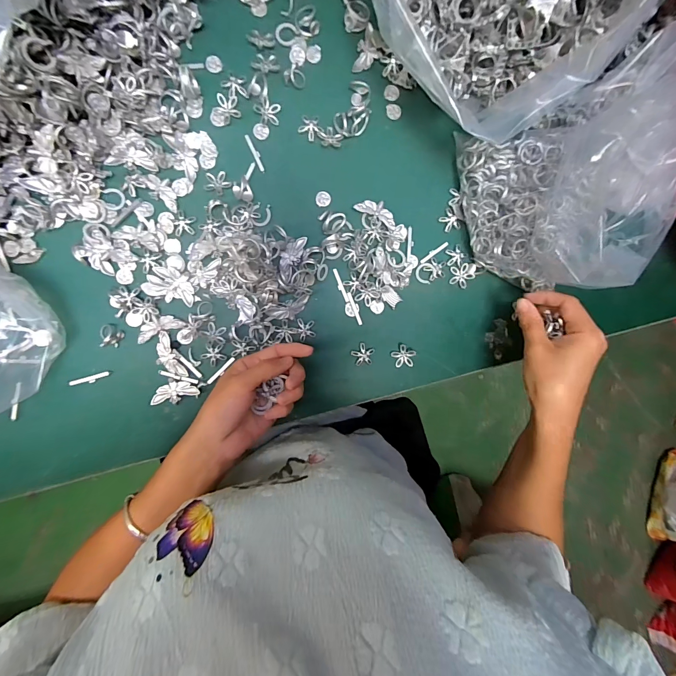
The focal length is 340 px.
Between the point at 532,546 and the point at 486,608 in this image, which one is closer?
the point at 486,608

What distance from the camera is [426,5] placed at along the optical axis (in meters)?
0.291

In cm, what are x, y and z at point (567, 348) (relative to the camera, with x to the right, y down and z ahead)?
(20.1, 0.9, 29.8)

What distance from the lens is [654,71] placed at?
0.954ft

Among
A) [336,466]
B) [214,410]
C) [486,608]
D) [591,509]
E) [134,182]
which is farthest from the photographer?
[591,509]

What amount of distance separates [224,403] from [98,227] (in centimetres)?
21.2

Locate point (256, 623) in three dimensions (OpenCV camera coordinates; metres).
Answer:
(-0.042, 0.147, 0.176)

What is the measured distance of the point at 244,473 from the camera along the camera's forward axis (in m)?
0.351

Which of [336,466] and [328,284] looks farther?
[328,284]

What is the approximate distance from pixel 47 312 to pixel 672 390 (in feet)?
6.174

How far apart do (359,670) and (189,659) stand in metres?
0.084

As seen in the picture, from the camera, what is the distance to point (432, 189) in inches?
14.47

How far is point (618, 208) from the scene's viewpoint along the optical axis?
1.082 feet

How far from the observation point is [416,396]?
1.252 metres

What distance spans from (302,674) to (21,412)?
1.145 feet

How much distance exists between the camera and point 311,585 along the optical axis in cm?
19.4

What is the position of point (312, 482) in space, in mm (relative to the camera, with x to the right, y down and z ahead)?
(-18, 103, 244)

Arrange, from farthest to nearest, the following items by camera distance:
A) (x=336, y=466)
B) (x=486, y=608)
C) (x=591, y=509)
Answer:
1. (x=591, y=509)
2. (x=336, y=466)
3. (x=486, y=608)

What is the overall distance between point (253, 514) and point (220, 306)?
8.12 inches

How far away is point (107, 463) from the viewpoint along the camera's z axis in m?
0.356

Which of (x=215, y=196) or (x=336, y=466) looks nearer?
(x=336, y=466)

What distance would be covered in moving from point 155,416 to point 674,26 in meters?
0.575

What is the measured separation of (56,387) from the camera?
337 mm
